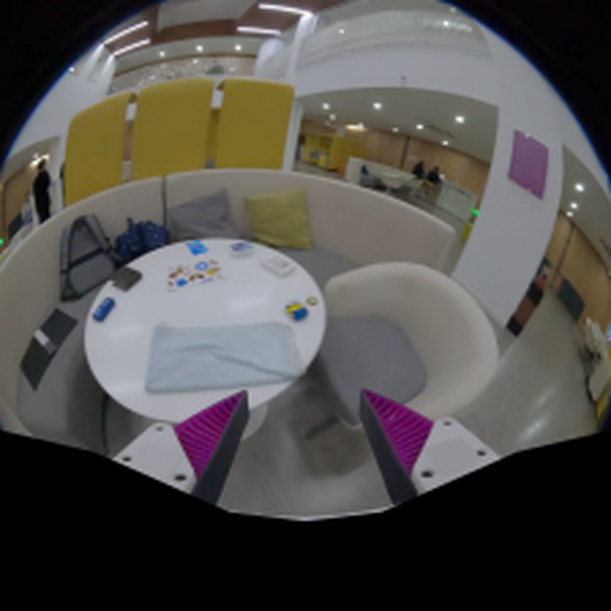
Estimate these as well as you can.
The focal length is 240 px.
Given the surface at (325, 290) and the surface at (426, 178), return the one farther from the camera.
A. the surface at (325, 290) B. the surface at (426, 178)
B
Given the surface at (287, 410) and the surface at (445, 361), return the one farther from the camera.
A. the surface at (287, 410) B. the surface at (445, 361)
A
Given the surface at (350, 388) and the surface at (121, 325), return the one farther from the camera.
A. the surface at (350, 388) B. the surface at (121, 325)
A
